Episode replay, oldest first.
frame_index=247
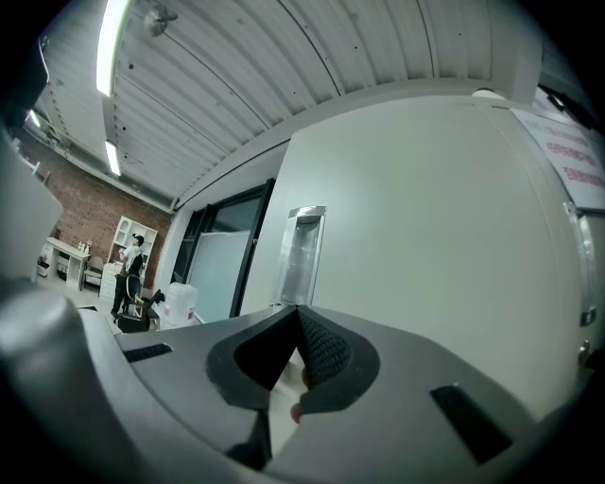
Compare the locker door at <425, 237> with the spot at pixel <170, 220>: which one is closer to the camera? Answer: the locker door at <425, 237>
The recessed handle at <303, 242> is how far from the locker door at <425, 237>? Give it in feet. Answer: about 0.3 ft
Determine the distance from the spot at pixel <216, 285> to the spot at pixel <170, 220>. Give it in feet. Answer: about 10.6 ft
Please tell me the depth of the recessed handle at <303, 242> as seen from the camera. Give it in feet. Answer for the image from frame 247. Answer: about 0.4 ft
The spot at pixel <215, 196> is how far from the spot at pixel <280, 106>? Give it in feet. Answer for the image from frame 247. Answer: about 5.7 ft
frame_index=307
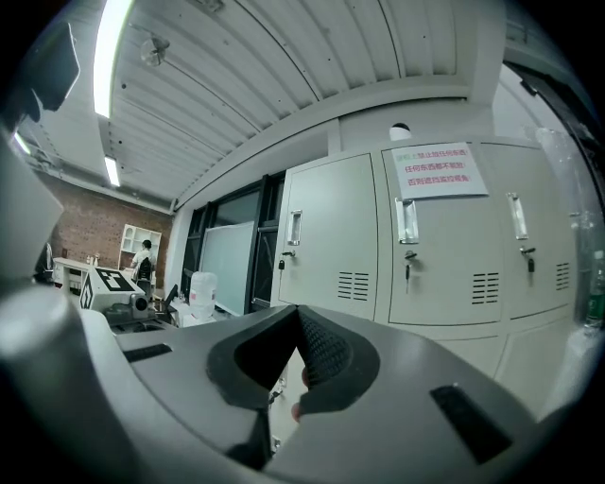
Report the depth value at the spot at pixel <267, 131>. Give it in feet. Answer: about 4.3 ft
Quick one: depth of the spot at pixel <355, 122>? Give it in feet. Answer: about 2.9 ft
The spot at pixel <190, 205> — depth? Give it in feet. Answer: about 9.4 ft
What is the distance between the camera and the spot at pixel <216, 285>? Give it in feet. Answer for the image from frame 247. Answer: about 5.0 ft
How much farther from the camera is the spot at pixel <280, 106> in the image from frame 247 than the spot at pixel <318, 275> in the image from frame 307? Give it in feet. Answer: 2.0 ft
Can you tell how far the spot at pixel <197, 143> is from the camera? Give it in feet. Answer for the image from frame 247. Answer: about 4.5 ft
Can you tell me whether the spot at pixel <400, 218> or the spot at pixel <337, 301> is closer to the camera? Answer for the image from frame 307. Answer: the spot at pixel <400, 218>
